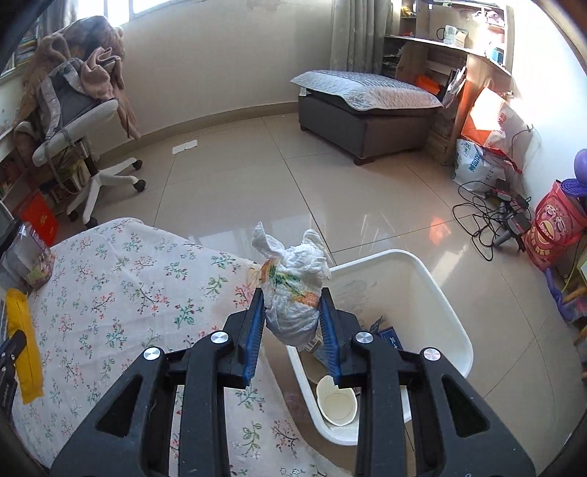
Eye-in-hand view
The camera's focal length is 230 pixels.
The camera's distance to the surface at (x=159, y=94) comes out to 1143 mm.
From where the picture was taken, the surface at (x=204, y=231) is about 729 mm away.
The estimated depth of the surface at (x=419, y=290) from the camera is 302 mm.
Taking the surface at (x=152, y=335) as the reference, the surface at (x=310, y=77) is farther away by 748 mm.
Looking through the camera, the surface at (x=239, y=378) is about 61 mm away.
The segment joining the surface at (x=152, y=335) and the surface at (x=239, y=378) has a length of 242 mm.
